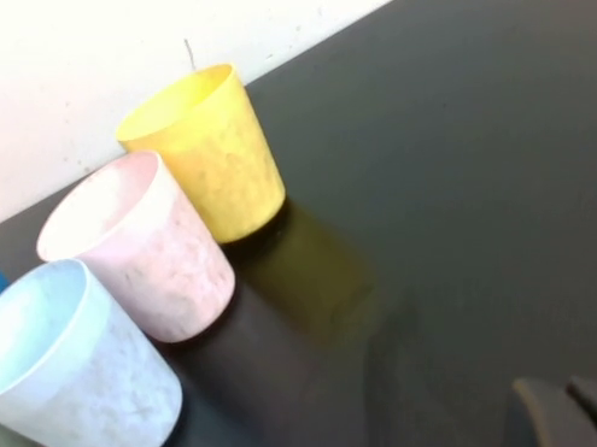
From the camera, how far is the yellow cup? Use inches. Digits only. 14.1
How far back from the lens is the spot at pixel (297, 411)? Use inches. Digits only. 11.4
what is distance between the spot at pixel (444, 284) and the spot at pixel (527, 328)
Use inches. Digits only. 1.6
